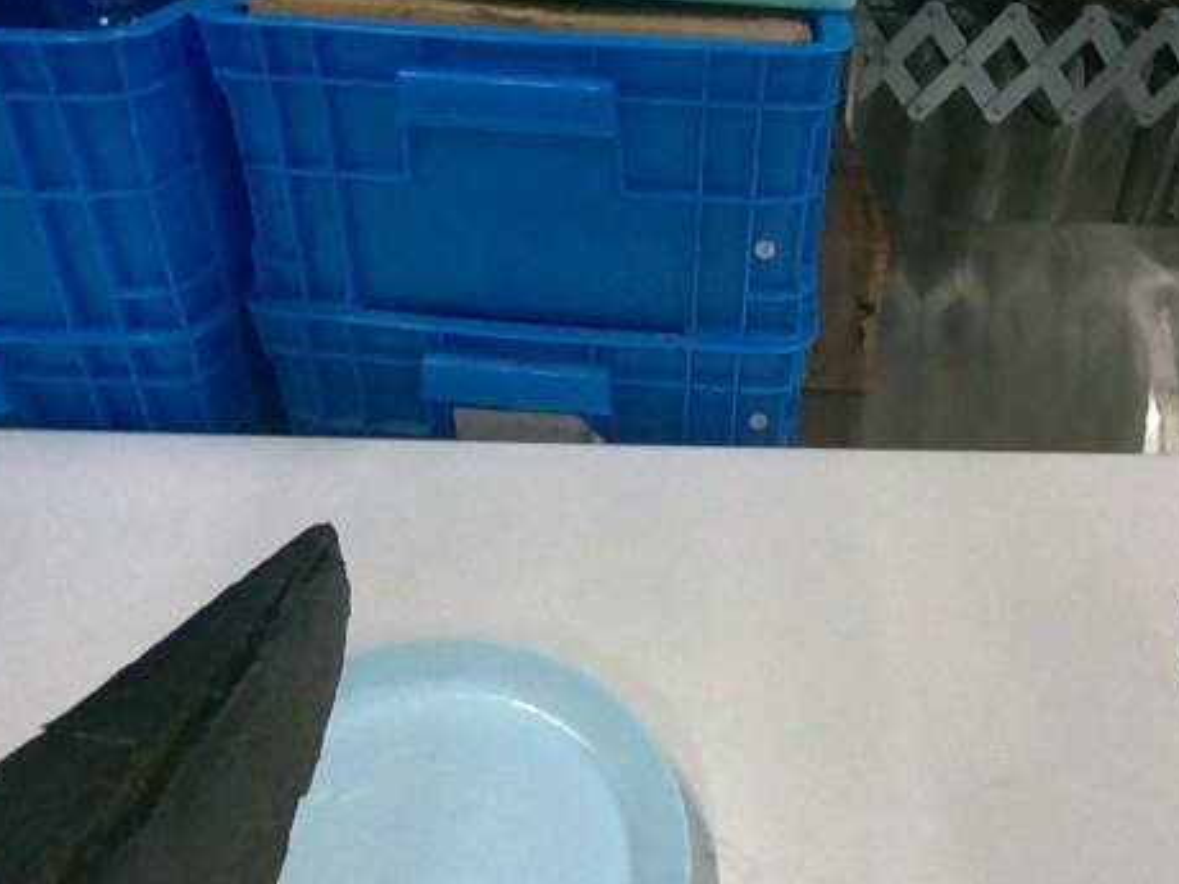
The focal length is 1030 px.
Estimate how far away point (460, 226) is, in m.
0.529
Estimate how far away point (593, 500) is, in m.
0.505
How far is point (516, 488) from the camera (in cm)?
51.1
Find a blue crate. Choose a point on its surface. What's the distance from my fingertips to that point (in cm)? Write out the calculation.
Where the fingertips would meet: at (765, 566), depth ≈ 10.1 cm
Blue crate: at (362, 375), depth ≈ 57.5 cm
Forward = object depth − fingertip depth = 57.5 − 10.1 = 47.4 cm
Right of the fingertips ≈ -18.3 cm
Down from the fingertips ≈ 0.0 cm
Total distance = √(forward² + right² + down²) = √(47.4² + (-18.3)² + 0.0²) = 50.8 cm
